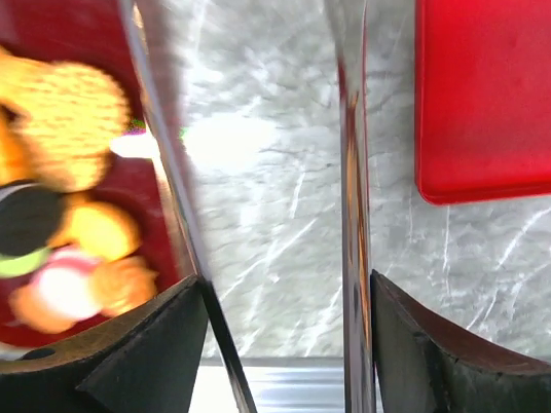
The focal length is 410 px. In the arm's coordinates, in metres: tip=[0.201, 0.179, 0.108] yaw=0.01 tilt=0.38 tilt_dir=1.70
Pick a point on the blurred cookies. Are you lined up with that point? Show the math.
Blurred cookies: pixel (58, 144)
Where the gripper would land: (303, 179)
Error right in the picture ≈ -0.132 m
Error up in the picture ≈ 0.026 m
Picture right, in the arm's axes = (cos(yaw), sin(yaw)) = (cos(0.01), sin(0.01)) = (1.000, 0.010)
Picture up, in the arm's axes = (-sin(yaw), cos(yaw)) = (-0.010, 1.000)
Move = error right * picture right + error up * picture up = -0.132 * (1.000, 0.010) + 0.026 * (-0.010, 1.000) = (-0.132, 0.025) m
New position = tip + move = (0.201, 0.179) + (-0.132, 0.025) = (0.069, 0.204) m
Length of the move = sqrt((-0.132)^2 + 0.025^2) = 0.134 m
Lined up (within 0.02 m)? 0.134 >= 0.02, so no
